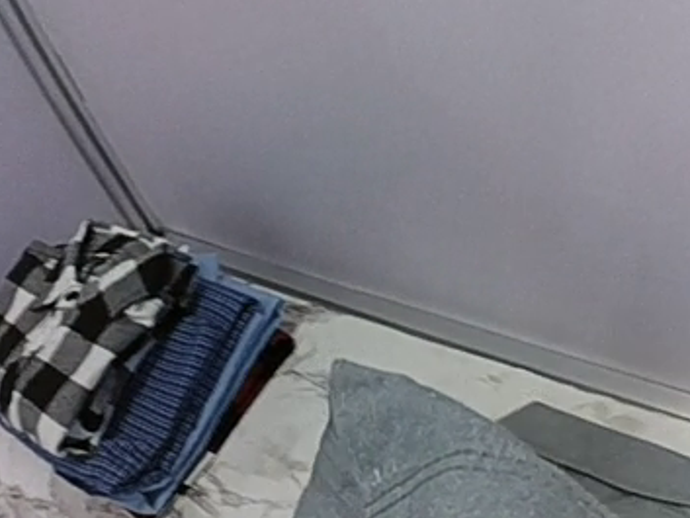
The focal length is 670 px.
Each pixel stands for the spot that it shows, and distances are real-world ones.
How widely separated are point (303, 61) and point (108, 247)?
0.276 metres

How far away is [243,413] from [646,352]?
0.340 m

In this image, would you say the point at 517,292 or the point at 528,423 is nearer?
the point at 528,423

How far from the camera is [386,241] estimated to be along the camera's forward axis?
1.832 feet

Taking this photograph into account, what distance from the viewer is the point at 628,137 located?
0.338m

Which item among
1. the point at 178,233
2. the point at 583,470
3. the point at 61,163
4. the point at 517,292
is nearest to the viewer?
the point at 583,470

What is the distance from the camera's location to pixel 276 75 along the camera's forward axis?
49.2cm

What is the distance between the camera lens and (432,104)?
0.416 meters

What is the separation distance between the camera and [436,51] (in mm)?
383

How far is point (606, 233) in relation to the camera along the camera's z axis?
39.8cm

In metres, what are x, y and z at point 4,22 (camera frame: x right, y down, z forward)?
(-0.384, -0.264, 0.661)

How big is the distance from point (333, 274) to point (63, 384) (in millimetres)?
278

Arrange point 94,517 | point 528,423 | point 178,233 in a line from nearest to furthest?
point 528,423
point 94,517
point 178,233

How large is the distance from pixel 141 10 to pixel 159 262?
0.707ft

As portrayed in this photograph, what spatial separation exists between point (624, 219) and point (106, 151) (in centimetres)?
61.8

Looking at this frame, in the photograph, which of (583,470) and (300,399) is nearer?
(583,470)

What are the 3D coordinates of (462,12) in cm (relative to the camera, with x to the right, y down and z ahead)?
(6.2, -13.6, 35.1)

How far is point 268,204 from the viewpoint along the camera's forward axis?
0.637 meters

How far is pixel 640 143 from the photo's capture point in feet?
1.103

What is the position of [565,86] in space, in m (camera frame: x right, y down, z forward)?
(0.117, -0.094, 0.343)

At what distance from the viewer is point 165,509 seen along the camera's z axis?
526 mm

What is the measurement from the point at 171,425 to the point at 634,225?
1.238 ft

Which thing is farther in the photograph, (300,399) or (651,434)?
(300,399)
